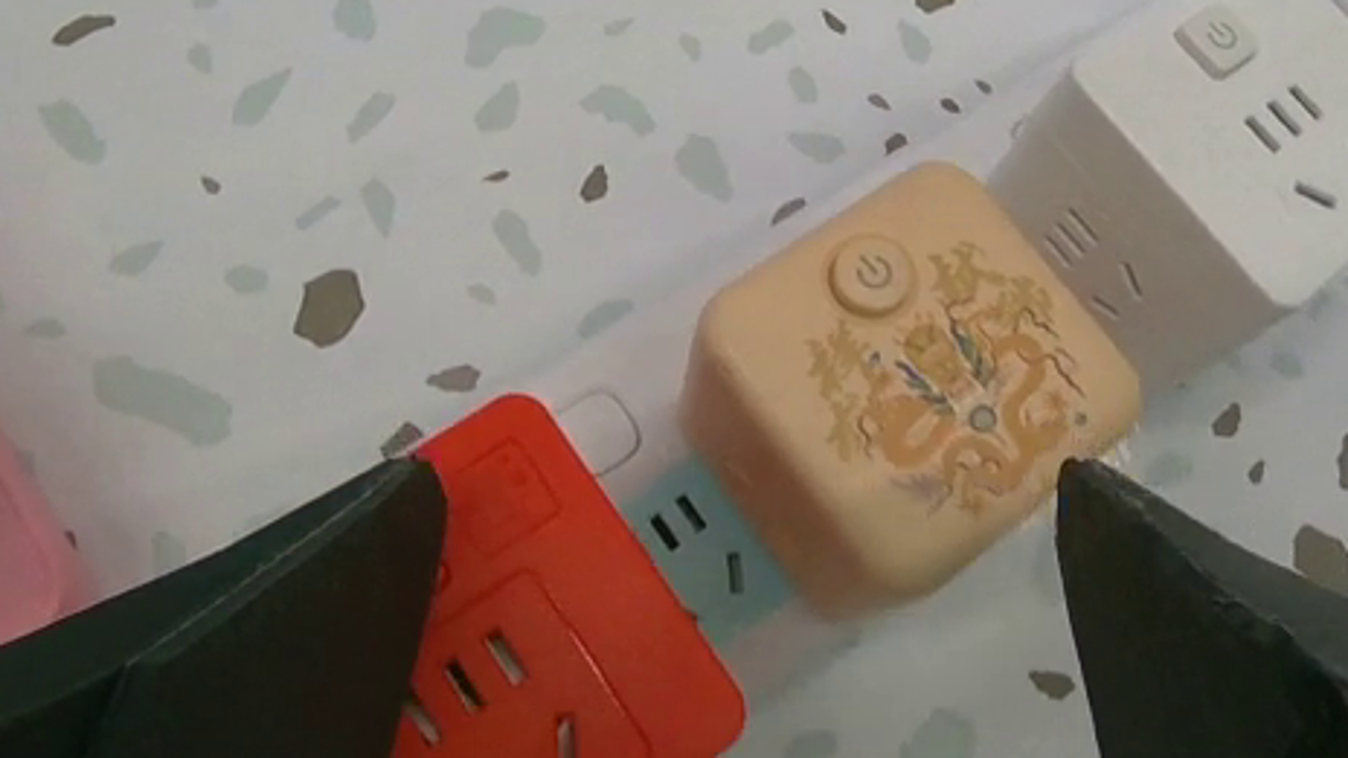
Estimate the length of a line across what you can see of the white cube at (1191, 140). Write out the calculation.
Real size: about 5.9 cm
Endpoints: (1100, 35), (1321, 290)
Size in pixels = sqrt((1321 - 1100)^2 + (290 - 35)^2) = 337 px
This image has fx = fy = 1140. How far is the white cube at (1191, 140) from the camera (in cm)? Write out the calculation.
Distance from the camera = focal length * real size / size in pixels = 1140 * 5.9 / 337 = 20.0 cm
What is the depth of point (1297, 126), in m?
0.20
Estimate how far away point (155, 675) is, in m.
0.08
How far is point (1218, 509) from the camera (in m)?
0.27
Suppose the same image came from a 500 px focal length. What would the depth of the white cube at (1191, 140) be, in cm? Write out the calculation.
Distance from the camera = focal length * real size / size in pixels = 500 * 5.9 / 337 = 8.8 cm
